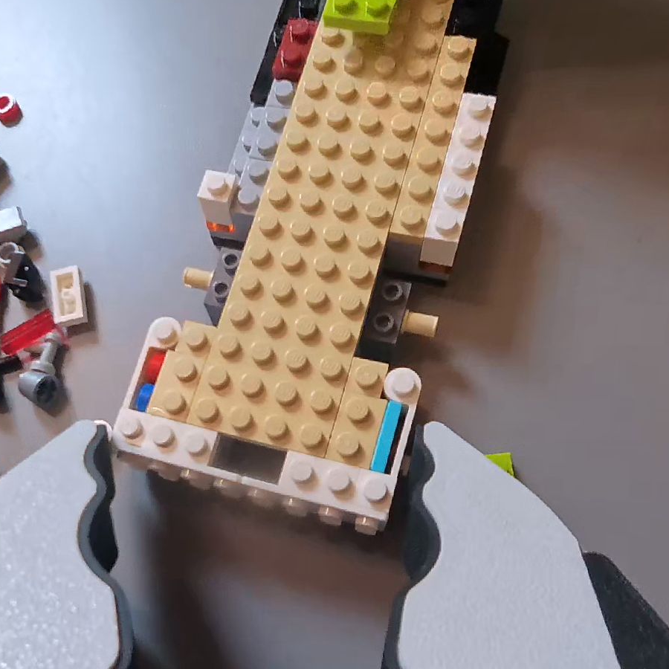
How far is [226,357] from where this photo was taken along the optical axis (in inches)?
5.38

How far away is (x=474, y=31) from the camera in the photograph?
18.0 cm

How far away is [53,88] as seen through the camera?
200mm

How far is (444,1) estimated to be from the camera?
0.18 m

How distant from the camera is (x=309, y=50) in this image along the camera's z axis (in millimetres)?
175

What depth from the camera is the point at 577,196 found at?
177mm

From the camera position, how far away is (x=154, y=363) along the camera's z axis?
0.14 m

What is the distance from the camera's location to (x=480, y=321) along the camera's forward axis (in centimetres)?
16.2
